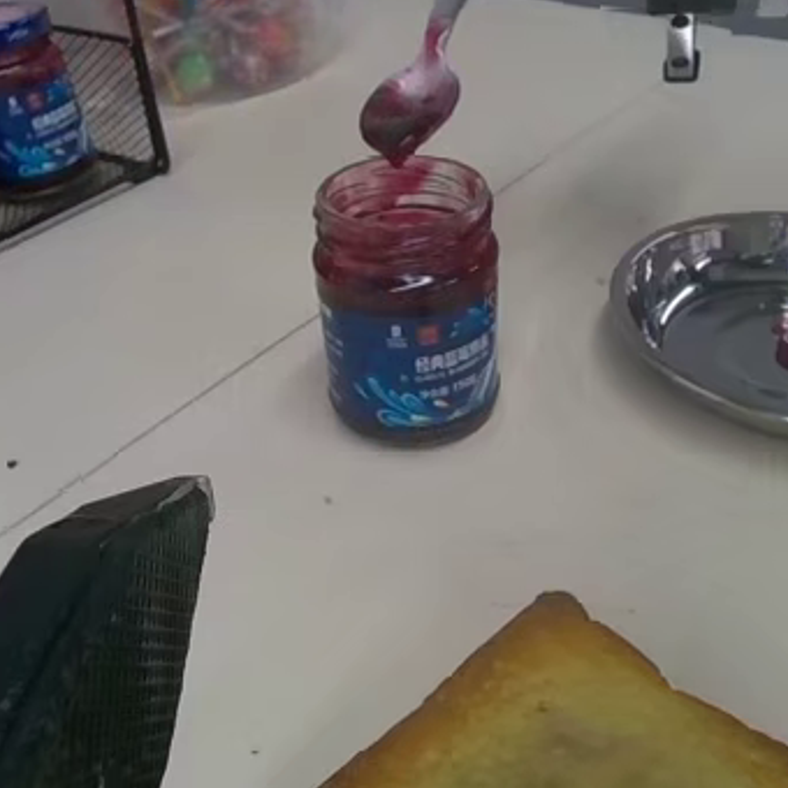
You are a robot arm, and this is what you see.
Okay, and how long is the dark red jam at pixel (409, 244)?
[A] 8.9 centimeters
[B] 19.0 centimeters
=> A
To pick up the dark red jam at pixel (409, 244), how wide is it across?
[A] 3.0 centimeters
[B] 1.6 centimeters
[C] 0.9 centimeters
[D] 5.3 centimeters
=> D
